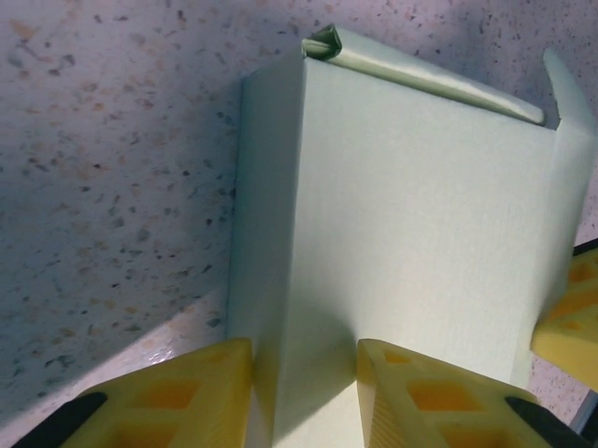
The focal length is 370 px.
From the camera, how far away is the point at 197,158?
0.342ft

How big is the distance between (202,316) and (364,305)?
0.051 metres

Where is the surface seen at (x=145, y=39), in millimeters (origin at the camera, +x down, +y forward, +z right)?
(-47, 93, -40)

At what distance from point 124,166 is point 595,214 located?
1.076 ft

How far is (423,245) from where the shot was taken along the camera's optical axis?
0.100m

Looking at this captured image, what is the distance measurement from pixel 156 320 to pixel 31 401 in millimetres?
34

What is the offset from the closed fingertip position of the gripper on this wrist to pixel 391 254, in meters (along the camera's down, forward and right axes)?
(-0.026, 0.001, 0.023)

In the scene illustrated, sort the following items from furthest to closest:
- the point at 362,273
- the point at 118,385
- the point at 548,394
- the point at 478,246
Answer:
the point at 548,394, the point at 478,246, the point at 362,273, the point at 118,385

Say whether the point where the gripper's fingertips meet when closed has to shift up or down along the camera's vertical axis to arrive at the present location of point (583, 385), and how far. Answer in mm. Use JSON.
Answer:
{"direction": "down", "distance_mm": 105}

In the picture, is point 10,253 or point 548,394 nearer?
point 10,253

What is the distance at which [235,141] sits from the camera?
110 mm

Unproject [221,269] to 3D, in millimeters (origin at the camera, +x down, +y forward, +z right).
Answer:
(14, 113, -24)

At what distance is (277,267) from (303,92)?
1.52 inches

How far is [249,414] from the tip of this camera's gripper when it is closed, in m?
0.021

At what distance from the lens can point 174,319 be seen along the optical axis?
10.6 centimetres

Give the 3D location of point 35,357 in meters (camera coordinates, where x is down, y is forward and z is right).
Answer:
(0.033, 0.088, -0.065)

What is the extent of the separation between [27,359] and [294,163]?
3.16 inches

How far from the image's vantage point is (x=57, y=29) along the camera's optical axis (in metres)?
0.083

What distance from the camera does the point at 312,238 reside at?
0.081 meters

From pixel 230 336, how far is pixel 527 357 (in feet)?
0.420

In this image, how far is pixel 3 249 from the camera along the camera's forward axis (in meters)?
0.082

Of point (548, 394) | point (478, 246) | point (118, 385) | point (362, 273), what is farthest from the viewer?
point (548, 394)

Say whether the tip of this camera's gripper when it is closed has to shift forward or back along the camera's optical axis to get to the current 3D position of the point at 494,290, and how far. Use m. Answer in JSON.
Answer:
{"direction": "forward", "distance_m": 0.031}

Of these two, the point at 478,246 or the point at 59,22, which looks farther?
the point at 478,246

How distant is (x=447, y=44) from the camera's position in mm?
157

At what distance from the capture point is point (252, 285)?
9.6 centimetres
